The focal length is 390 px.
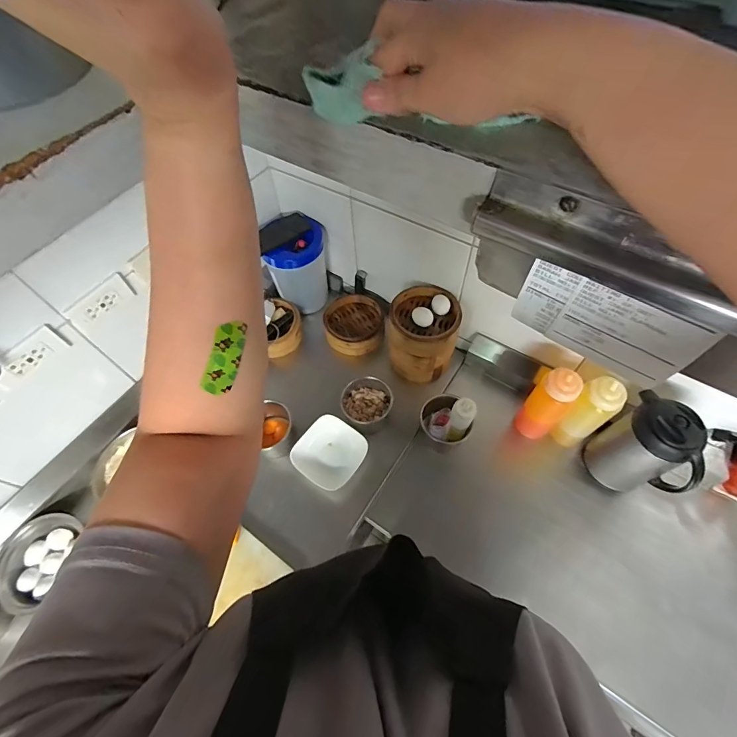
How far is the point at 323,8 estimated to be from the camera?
357 mm

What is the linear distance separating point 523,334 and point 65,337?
3.257 feet

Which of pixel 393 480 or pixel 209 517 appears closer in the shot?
pixel 209 517

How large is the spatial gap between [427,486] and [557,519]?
0.310m

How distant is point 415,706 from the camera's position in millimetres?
202

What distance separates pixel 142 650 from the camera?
0.648 ft

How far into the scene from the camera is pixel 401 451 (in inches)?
37.17

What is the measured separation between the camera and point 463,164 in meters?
0.237

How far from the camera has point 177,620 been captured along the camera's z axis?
0.698 ft

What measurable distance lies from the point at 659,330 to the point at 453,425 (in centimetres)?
63.4

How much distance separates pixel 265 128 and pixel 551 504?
0.974 meters

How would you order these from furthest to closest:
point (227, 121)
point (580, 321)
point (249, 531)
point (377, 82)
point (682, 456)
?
1. point (249, 531)
2. point (682, 456)
3. point (580, 321)
4. point (377, 82)
5. point (227, 121)

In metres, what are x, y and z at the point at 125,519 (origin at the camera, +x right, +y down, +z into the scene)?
(-0.140, 0.087, 0.226)

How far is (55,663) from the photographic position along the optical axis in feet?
0.596

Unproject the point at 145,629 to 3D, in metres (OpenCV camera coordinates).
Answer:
(-0.114, 0.133, 0.200)

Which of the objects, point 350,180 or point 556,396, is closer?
point 350,180

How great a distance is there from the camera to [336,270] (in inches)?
45.32

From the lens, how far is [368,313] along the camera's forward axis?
1115 mm

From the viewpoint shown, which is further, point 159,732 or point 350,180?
point 350,180

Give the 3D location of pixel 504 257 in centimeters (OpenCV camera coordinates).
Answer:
(9.3, -7.6, 26.9)

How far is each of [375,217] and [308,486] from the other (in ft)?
2.147

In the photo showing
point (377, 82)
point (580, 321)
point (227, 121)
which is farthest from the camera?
point (580, 321)

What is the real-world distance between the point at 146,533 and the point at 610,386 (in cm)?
79.8
